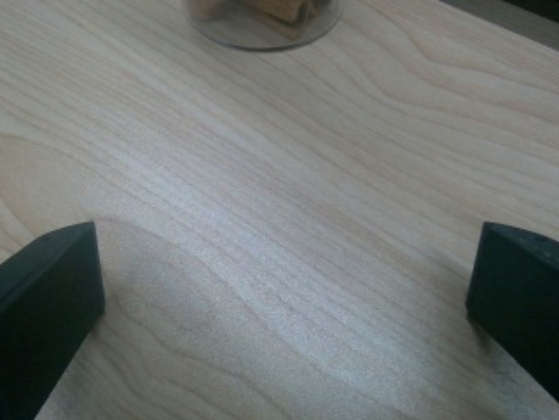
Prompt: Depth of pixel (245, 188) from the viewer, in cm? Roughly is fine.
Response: Roughly 11cm.

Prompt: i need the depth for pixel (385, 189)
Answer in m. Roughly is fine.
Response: Estimated at 0.11m.

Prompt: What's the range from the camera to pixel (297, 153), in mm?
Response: The camera is 118mm from pixel (297, 153).

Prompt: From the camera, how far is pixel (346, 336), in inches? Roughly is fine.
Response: Somewhere near 4in.

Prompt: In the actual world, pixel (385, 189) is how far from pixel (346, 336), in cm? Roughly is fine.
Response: I get 4cm.

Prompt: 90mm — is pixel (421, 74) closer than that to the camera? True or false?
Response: false

